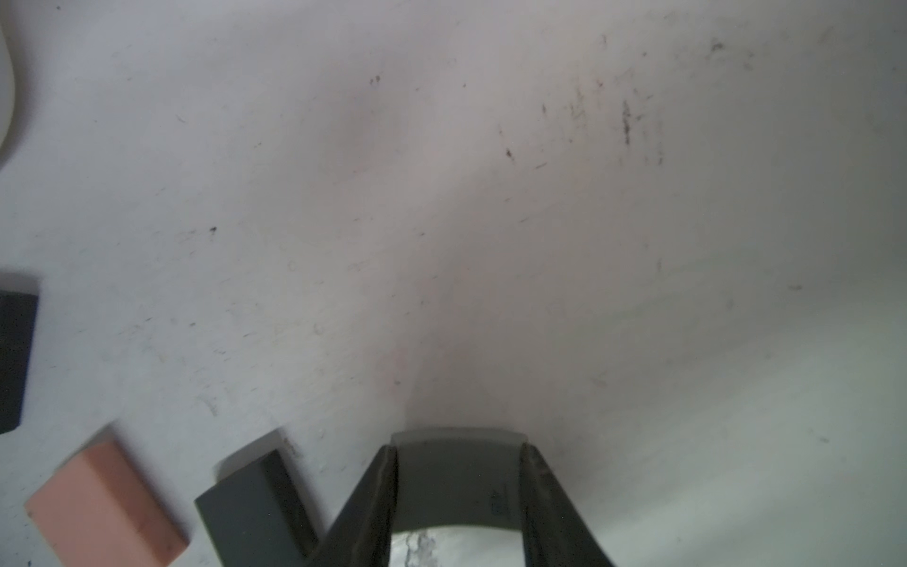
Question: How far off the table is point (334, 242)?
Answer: 0.0cm

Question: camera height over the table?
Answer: 10.9cm

